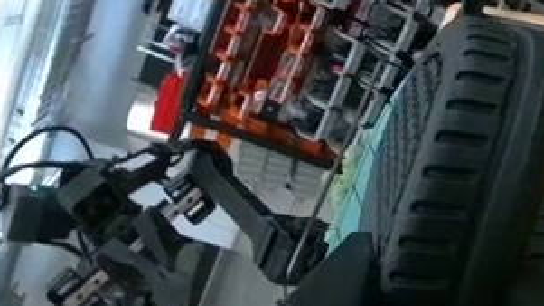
[request] How far apart are the spot at pixel (138,91) and the spot at pixel (214,292) in real space, point to point, in feet? Roughly is fine. Use a full sentence.
[reply] The spot at pixel (138,91) and the spot at pixel (214,292) sit about 7 ft from each other.
[request] Where along the depth axis is the spot at pixel (73,105), counting from the camera, in feet? Roughly is fine. Use a full sentence.
[reply] Looking through the camera, the spot at pixel (73,105) is about 18 ft away.
[request] depth of the spot at pixel (183,93)
I need it in feet. Roughly is fine. Use a full sentence.
[reply] The estimated depth of the spot at pixel (183,93) from the camera is 8 ft.
